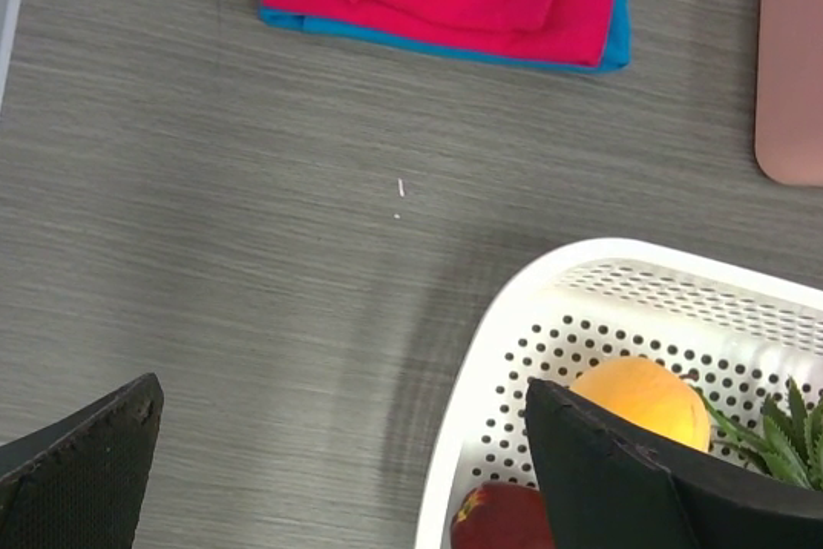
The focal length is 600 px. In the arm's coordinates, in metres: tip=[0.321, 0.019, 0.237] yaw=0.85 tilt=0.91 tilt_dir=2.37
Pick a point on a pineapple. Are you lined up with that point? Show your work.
Pineapple: at (796, 447)
Going straight down, the gripper lands at: (330, 356)
Offset right in the picture ≈ 0.267 m
Offset up in the picture ≈ -0.052 m
Picture right, in the arm's axes = (cos(yaw), sin(yaw)) = (cos(0.85), sin(0.85)) = (0.660, 0.751)
Picture up, in the arm's axes = (-sin(yaw), cos(yaw)) = (-0.751, 0.660)
Move = offset right · picture right + offset up · picture up = 0.267 · (0.660, 0.751) + (-0.052) · (-0.751, 0.660) = (0.215, 0.166) m
Goal = tip + move = (0.321, 0.019) + (0.215, 0.166) = (0.536, 0.185) m
Length of the move = √(0.215² + 0.166²) = 0.272 m
Lined up (within 0.02 m)? 0.272 ≥ 0.02, so no
